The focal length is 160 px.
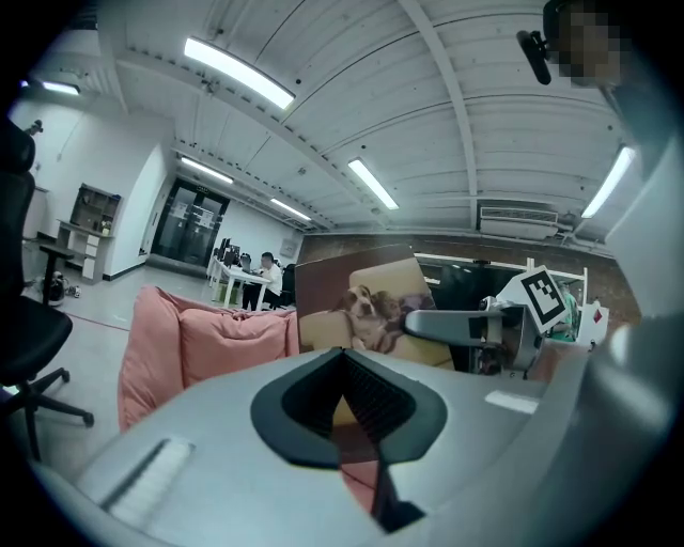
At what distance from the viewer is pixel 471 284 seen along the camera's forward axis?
82.64 inches

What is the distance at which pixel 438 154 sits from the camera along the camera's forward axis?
5.703 feet

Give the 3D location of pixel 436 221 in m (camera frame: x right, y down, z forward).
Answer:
(2.324, -1.196, 3.500)

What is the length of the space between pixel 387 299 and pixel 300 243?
5.592 m

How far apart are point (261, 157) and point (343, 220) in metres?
2.994

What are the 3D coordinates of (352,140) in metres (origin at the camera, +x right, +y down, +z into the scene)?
(0.165, -1.885, 1.958)

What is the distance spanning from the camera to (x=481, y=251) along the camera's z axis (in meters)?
2.725

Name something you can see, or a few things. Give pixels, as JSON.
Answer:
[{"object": "chair", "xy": [191, 342]}]

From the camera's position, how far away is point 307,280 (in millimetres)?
201

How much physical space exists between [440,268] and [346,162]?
2.709 m

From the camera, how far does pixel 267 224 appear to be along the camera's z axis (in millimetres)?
5155

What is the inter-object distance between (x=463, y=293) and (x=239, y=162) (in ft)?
16.640

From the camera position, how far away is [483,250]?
2.701m

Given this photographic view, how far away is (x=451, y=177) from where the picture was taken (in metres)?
2.067

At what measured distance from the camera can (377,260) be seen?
0.672 ft

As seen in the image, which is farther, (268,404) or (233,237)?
(233,237)

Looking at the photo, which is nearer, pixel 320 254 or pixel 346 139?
pixel 346 139

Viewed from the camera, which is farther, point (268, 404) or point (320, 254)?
point (320, 254)
